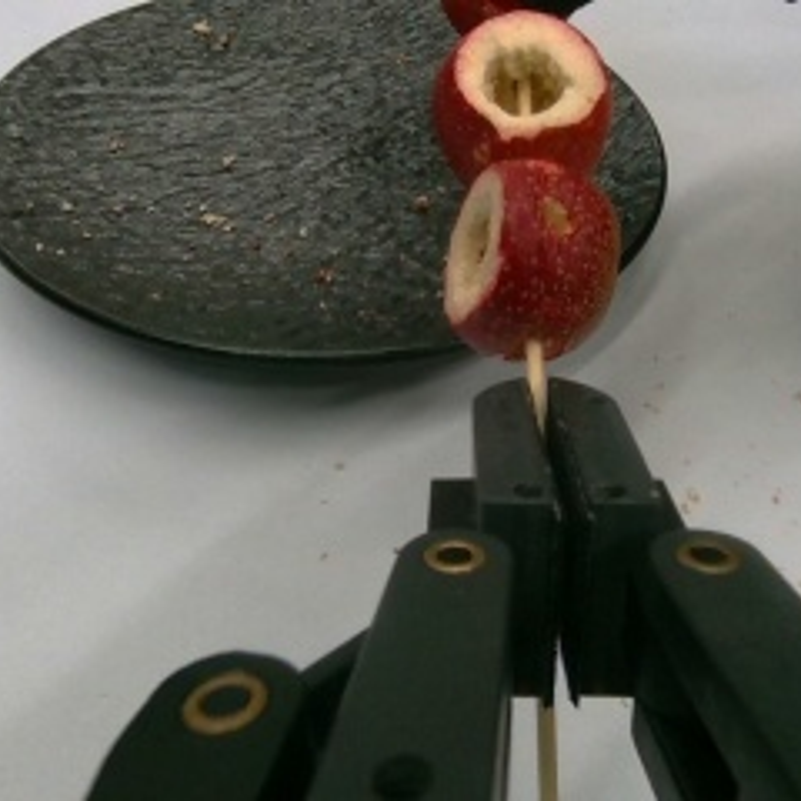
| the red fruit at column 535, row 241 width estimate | 23 millimeters |
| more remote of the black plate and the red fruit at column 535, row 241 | the black plate |
